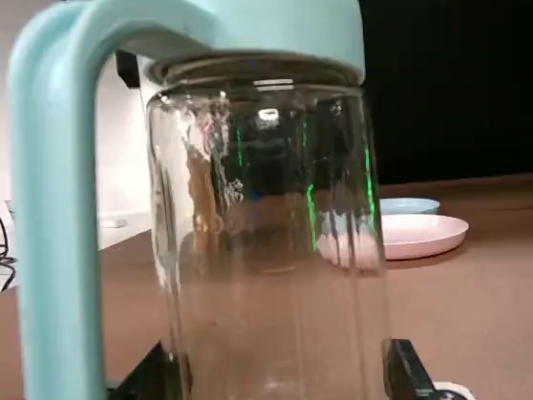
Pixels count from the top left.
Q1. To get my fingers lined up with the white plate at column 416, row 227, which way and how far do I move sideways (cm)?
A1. Right 15.7 centimeters.

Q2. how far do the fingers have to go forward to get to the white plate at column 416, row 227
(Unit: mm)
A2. ~375 millimeters.

